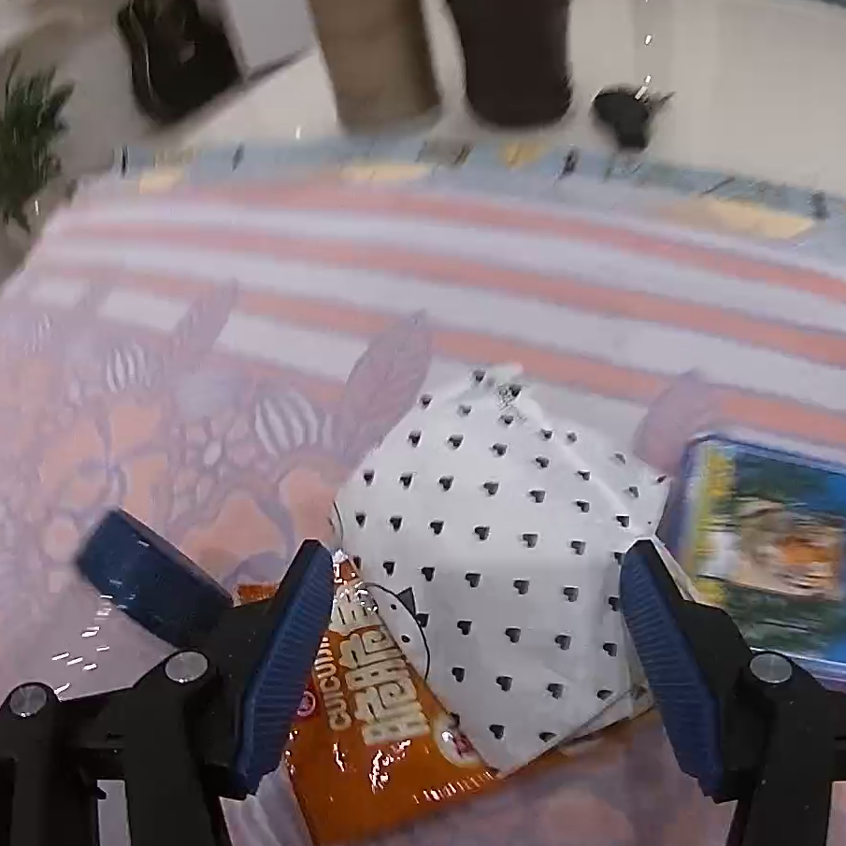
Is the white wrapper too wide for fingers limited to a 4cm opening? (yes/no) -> yes
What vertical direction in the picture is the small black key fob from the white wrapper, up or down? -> up
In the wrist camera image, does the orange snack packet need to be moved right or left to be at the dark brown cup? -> right
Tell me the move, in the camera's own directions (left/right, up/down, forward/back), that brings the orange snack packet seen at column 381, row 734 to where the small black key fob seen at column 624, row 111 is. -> 10.7cm right, 25.1cm up and 17.9cm forward
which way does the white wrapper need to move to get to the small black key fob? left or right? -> right
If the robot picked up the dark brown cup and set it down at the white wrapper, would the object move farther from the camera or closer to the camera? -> closer
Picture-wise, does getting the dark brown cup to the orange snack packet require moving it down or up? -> down
